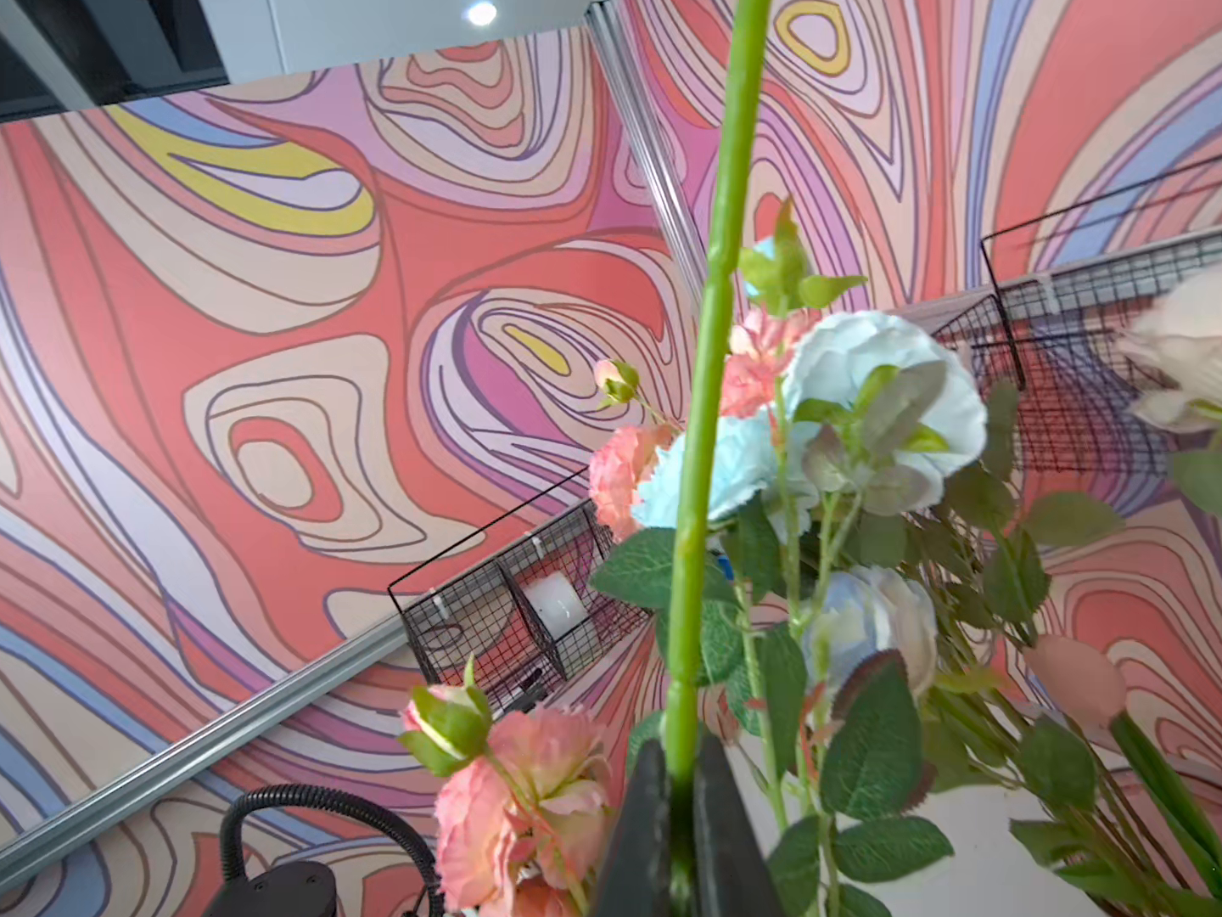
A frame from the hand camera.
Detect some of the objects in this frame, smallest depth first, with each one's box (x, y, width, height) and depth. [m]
light blue artificial flower: [631, 410, 145, 118]; 0.203 m
white artificial flower: [785, 311, 202, 204]; 0.211 m
pink artificial flower: [490, 709, 123, 180]; 0.220 m
pink artificial flower: [719, 307, 102, 111]; 0.222 m
white artificial flower: [803, 567, 134, 131]; 0.223 m
pink artificial flower: [1023, 634, 104, 95]; 0.297 m
pink artificial flower: [588, 426, 88, 116]; 0.352 m
black wire basket: [389, 470, 259, 238]; 0.725 m

